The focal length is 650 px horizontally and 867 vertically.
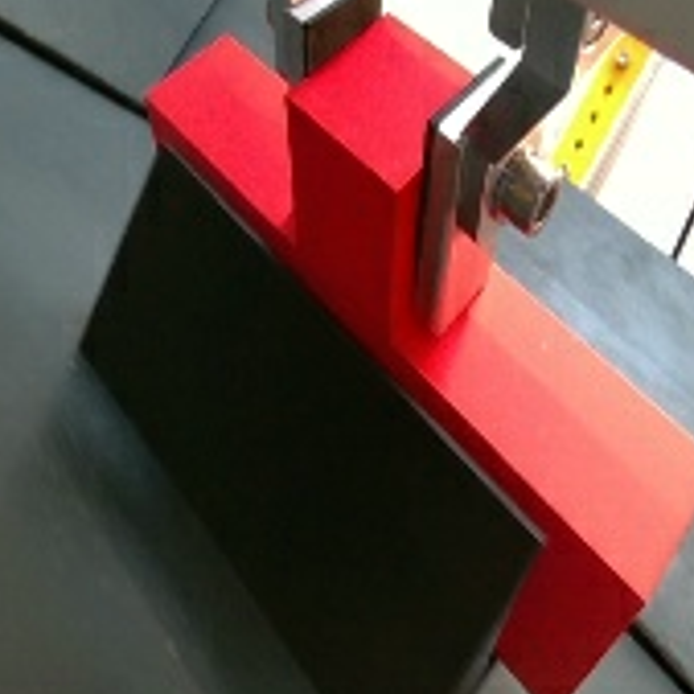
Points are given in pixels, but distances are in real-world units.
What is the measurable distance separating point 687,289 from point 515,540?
0.36 m

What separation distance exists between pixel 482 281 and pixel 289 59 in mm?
55

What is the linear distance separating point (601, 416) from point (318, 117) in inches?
2.88

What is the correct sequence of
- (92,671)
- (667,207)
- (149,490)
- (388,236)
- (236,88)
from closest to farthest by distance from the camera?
(92,671)
(388,236)
(149,490)
(236,88)
(667,207)

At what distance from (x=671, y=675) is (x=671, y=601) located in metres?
0.03

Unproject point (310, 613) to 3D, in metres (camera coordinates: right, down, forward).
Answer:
(-0.008, 0.043, 0.136)

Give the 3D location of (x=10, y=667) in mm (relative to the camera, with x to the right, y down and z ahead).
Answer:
(-50, 35, 93)

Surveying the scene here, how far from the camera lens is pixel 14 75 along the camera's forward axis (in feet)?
1.13

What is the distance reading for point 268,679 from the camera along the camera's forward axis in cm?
12.7

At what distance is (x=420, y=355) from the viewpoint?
13.7 cm

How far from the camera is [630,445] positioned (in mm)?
129

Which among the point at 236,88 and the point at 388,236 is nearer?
the point at 388,236

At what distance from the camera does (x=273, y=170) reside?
166 mm

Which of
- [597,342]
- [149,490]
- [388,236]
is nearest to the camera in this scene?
[388,236]

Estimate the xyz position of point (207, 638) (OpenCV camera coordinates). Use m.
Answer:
(-0.027, 0.043, 0.125)

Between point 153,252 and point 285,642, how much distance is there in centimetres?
8.0

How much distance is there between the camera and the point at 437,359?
0.448ft

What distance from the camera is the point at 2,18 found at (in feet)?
1.27

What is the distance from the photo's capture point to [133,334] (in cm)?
16.7

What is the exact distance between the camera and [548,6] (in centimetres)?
9.8

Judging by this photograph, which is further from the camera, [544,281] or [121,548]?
[544,281]

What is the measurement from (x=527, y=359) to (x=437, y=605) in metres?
0.04

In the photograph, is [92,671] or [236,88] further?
[236,88]
